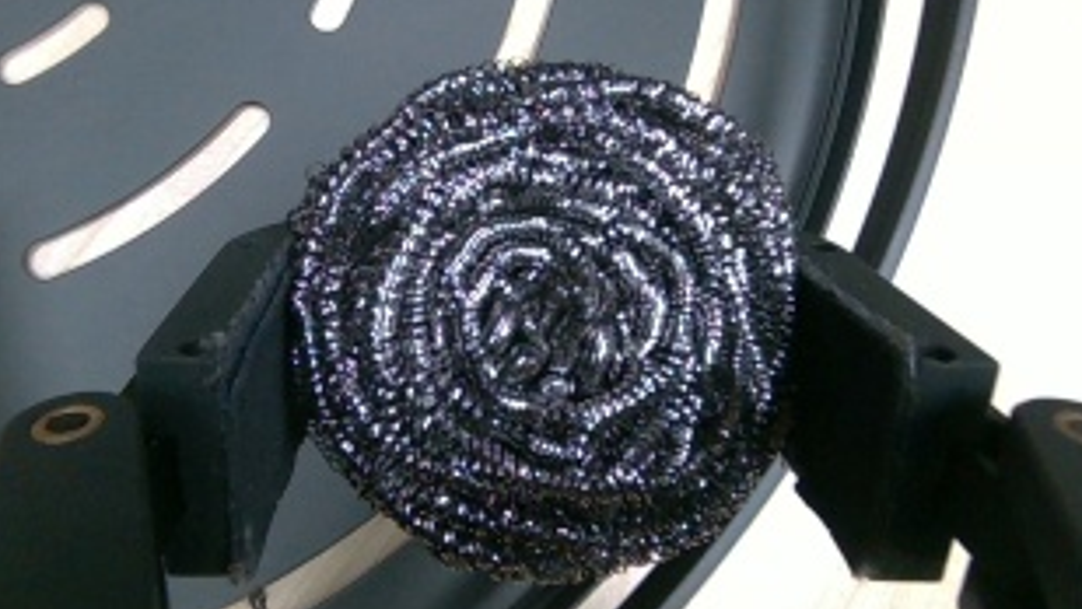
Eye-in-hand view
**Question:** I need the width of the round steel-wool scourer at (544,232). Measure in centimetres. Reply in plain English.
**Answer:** Width-wise, the round steel-wool scourer at (544,232) comes in at 5 centimetres.

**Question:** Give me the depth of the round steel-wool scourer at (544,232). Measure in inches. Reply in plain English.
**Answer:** In this image, the depth of the round steel-wool scourer at (544,232) is roughly 3 inches.

